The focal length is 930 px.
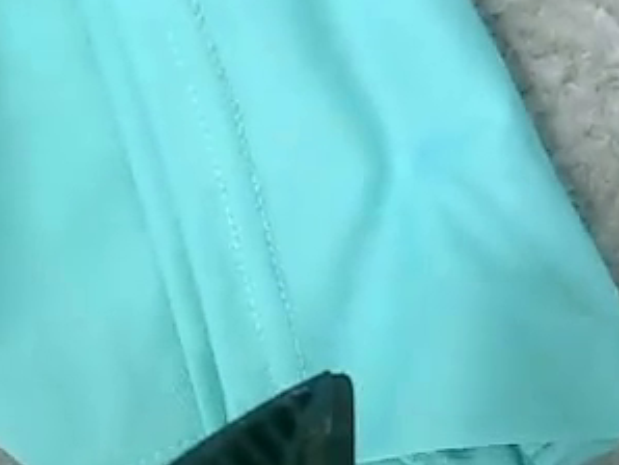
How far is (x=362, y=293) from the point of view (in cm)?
20.8

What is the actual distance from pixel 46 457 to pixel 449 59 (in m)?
0.125

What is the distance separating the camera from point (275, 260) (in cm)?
20.5

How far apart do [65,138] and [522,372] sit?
0.108 meters

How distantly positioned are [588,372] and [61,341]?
115 mm

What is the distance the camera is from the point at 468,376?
0.203 meters

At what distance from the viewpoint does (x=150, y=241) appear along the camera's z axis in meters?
0.204

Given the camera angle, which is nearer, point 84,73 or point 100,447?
point 84,73

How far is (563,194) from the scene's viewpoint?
199 millimetres

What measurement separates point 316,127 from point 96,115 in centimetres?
4.4

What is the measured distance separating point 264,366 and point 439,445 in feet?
0.140

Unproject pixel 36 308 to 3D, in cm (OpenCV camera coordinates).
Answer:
(-5.7, 1.6, 20.7)

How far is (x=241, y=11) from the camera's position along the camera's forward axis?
19.1 centimetres

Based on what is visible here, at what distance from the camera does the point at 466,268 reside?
7.94 inches

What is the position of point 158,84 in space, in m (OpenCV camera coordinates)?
(-0.030, -0.030, 0.194)

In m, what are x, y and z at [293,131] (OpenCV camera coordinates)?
(-0.003, -0.021, 0.198)

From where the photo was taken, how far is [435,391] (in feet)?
0.668

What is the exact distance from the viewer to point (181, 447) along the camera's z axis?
21.6 centimetres

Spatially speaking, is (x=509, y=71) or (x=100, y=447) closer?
(x=509, y=71)

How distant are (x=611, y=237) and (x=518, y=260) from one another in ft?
0.081
